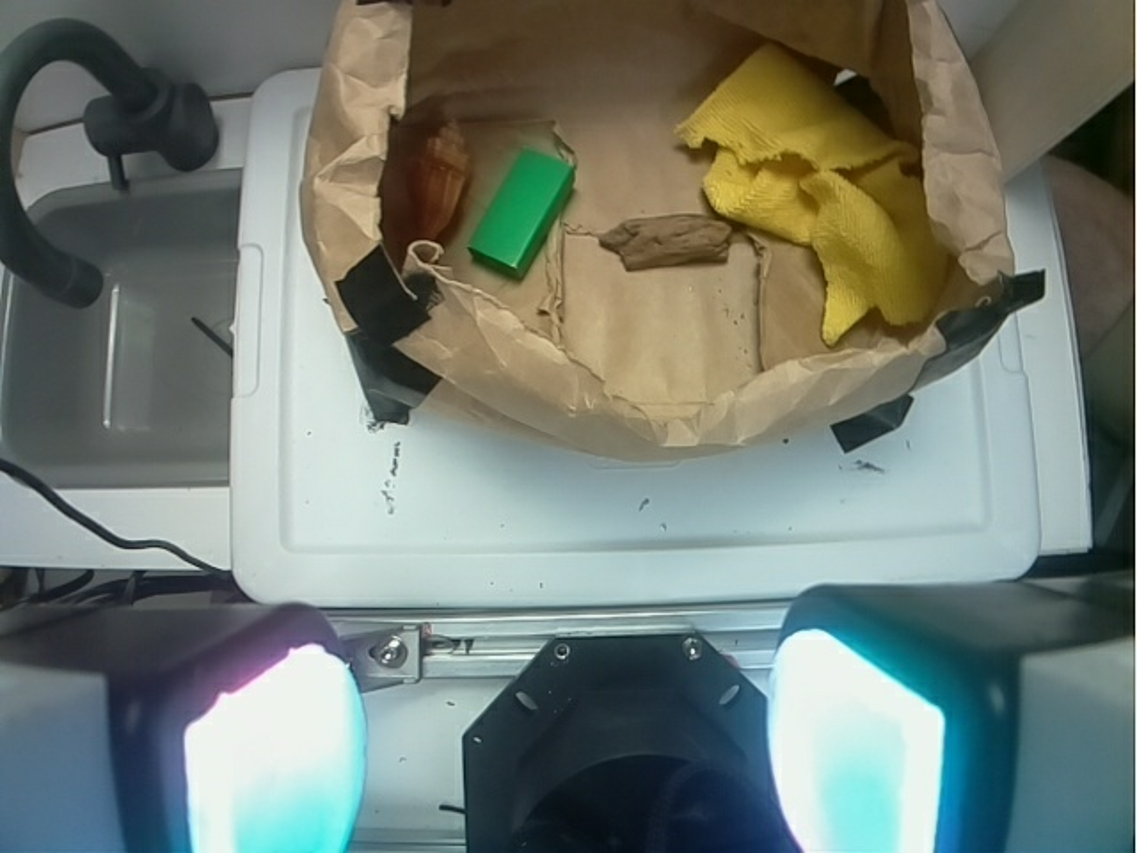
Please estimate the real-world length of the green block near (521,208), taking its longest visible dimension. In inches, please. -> 2.6 in.
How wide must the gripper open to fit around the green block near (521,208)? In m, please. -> 0.031 m.
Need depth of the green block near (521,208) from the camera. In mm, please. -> 285 mm.
